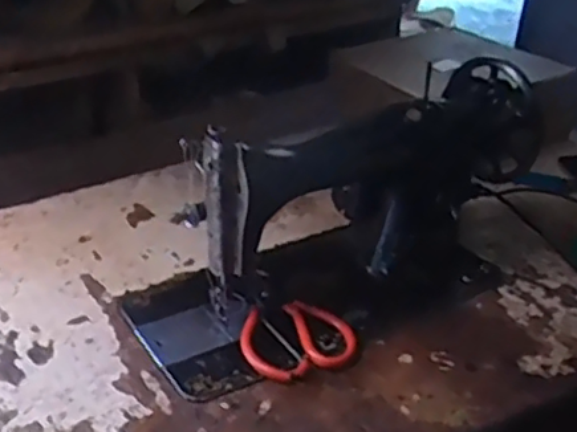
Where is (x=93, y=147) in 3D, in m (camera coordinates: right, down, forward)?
(-0.273, -0.096, 1.063)

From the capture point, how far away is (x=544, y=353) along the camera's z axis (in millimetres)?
712

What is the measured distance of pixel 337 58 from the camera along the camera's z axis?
3.392 ft

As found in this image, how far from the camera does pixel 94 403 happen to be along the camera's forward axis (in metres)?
0.639

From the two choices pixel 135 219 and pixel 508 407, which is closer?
pixel 508 407

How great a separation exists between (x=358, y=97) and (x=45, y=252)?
478 millimetres

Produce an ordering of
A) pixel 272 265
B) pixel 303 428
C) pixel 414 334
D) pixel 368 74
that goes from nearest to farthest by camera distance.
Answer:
pixel 303 428
pixel 414 334
pixel 272 265
pixel 368 74

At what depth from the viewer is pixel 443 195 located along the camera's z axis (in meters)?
0.783

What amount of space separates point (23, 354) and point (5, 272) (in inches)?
5.63

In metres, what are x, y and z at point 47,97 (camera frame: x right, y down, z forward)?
(-0.324, -0.160, 1.017)

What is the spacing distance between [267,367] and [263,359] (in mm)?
11

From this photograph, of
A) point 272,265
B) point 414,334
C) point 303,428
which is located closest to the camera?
point 303,428

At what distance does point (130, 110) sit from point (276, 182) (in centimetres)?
44.2

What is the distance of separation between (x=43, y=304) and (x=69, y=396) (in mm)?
145

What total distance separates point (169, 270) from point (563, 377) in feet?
1.308

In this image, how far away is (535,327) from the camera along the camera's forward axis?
75.0 cm

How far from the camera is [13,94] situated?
3.300ft

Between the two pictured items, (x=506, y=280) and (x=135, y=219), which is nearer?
(x=506, y=280)

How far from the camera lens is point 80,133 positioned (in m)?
1.051

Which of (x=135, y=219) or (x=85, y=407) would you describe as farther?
(x=135, y=219)

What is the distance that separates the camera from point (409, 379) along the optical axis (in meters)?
0.672

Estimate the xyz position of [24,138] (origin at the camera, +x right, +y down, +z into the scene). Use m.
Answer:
(-0.359, -0.106, 1.028)

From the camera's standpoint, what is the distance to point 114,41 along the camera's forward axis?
1018 millimetres
